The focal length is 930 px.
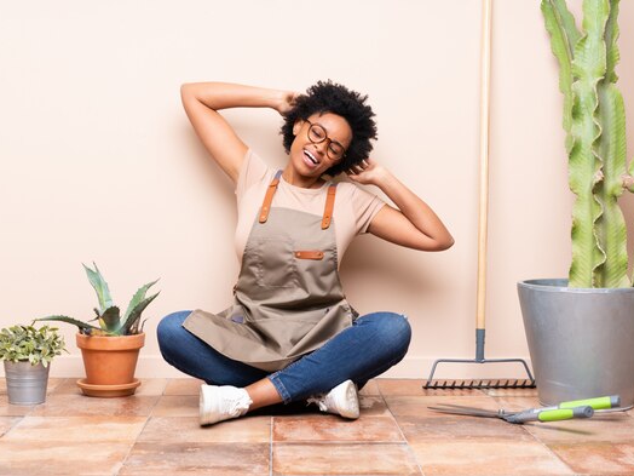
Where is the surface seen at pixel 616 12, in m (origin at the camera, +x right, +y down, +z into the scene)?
(0.86, -0.65, 2.67)

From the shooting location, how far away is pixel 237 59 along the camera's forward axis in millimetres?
2867

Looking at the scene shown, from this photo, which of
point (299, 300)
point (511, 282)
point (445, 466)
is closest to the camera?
point (445, 466)

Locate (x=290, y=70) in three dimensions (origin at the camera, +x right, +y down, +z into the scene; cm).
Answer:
(-8, -52, 287)

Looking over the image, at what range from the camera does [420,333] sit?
2946 mm

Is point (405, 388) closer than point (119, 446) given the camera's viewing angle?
No

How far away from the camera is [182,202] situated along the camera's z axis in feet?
9.44

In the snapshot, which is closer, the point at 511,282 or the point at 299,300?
the point at 299,300

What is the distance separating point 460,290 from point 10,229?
1.41 m

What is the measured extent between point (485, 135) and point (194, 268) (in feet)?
3.24

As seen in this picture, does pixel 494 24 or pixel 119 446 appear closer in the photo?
pixel 119 446

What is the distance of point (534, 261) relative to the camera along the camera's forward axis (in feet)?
9.72

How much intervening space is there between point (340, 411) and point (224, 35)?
124 centimetres

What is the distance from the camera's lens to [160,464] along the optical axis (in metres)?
1.93

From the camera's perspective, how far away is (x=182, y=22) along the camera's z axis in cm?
286

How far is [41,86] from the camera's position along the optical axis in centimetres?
286

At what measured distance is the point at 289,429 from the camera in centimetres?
225

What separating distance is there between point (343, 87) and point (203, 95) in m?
0.41

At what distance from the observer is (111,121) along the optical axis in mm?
2864

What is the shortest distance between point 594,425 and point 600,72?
38.2 inches

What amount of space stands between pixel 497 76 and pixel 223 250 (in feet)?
3.36

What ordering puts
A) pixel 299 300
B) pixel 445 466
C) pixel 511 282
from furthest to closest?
pixel 511 282 > pixel 299 300 > pixel 445 466

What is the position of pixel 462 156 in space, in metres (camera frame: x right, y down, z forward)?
(0.46, -0.26, 2.93)
